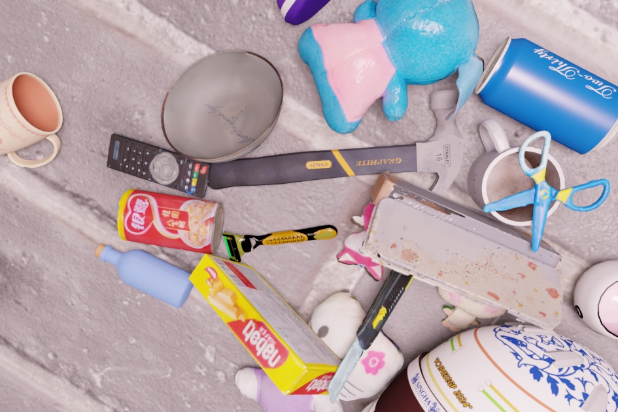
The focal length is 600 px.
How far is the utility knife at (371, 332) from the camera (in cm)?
68.6
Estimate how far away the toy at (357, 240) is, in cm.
72.3
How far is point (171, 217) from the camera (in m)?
0.720
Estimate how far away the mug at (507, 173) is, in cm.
67.2
